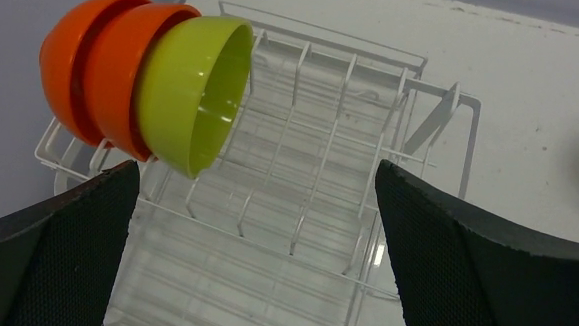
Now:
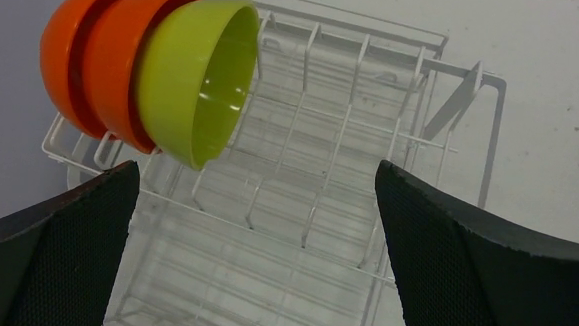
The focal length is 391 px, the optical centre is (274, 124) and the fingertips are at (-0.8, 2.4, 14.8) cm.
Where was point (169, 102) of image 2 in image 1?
[169, 113]
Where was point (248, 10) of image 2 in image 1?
[245, 28]
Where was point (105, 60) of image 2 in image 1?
[108, 71]
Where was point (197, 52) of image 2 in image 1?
[198, 66]
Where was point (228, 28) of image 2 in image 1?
[227, 45]
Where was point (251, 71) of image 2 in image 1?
[243, 86]
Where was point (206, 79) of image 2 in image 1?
[203, 92]
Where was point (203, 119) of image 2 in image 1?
[197, 130]
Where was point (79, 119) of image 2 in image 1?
[77, 126]
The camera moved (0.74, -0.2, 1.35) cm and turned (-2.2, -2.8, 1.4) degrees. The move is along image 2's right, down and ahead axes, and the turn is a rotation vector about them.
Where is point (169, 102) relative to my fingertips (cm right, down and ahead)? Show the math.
In image 1: (169, 113)
Lens distortion: small
Corrected for the turn = (169, 113) rotated by (2.2, 2.8, -1.4) degrees = (189, 100)
Disparity in x = 189 - 169 = 20 px
Pixels from centre = 189 - 274 = -85 px
Depth = (focal length * move right - pixels from centre * move ahead) / disparity = (391 * 0.74 - (-85) * 1.35) / 20 = (289.34 - (-114.75)) / 20 = 404.09 / 20 = 20.2 cm
Right of the camera = (x - centre x) * depth / focal length = (169 - 274) * 20.2 / 391 = -5.4 cm
Down from the camera = (y - centre y) * depth / focal length = (102 - 124) * 20.2 / 391 = -1.1 cm
Offset = (right, down, depth) - fingertips = (-5.4, -1.1, 20.2) - (-0.8, 2.4, 14.8) = (-4.6, -3.5, 5.4) cm
Is that point where the fingertips would close? no
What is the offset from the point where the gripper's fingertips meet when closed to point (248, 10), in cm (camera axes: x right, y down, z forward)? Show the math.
In image 1: (245, 28)
Lens distortion: small
Corrected for the turn = (245, 28) rotated by (2.2, 2.8, -1.4) degrees = (261, 13)
Disparity in x = 261 - 248 = 13 px
Pixels from centre = 261 - 274 = -13 px
Depth = (focal length * move right - pixels from centre * move ahead) / disparity = (391 * 0.74 - (-13) * 1.35) / 13 = (289.34 - (-17.55)) / 13 = 306.89 / 13 = 23.6 cm
Right of the camera = (x - centre x) * depth / focal length = (248 - 274) * 23.6 / 391 = -1.6 cm
Down from the camera = (y - centre y) * depth / focal length = (10 - 124) * 23.6 / 391 = -6.9 cm
Offset = (right, down, depth) - fingertips = (-1.6, -6.9, 23.6) - (-0.8, 2.4, 14.8) = (-0.8, -9.3, 8.8) cm
Is that point where the fingertips would close? no
